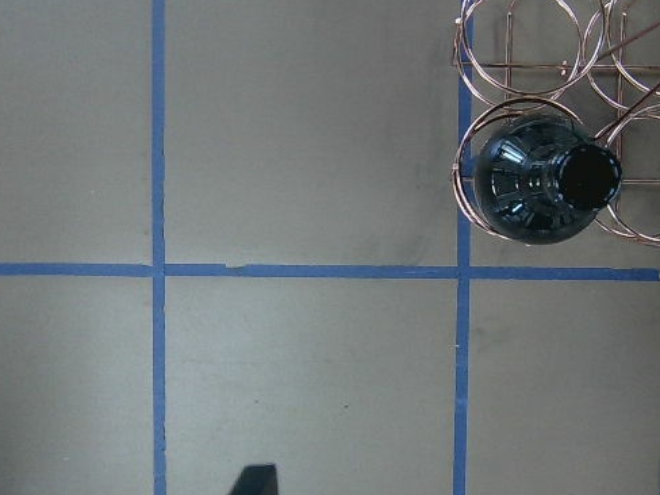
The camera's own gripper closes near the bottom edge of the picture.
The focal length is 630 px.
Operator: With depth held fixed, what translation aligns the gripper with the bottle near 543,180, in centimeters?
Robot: 4.0 cm right, 7.6 cm up
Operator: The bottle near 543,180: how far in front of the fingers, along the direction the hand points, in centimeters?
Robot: around 10.8 cm
